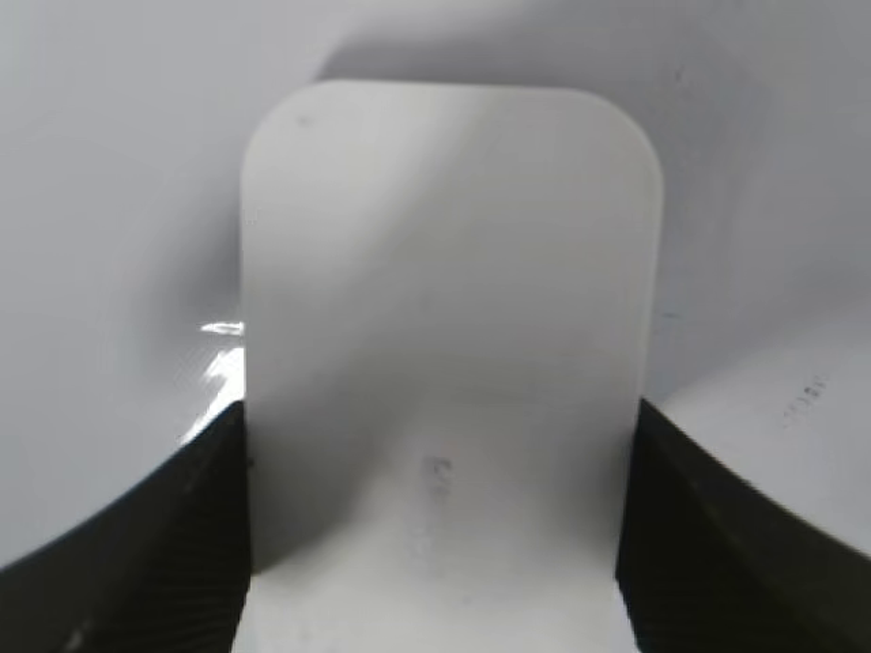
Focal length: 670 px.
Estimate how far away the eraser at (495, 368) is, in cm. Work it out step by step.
Real size ≈ 6.1 cm
Edge pixels: (246, 365), (644, 371)
Size in pixels = √((644 − 246)² + (371 − 365)²) = 398 px
Distance from the camera = focal length × real size / size in pixels = 670 × 6.1 / 398 = 10.3 cm
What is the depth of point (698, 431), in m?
0.153
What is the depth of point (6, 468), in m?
0.156
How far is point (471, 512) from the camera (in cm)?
10.7
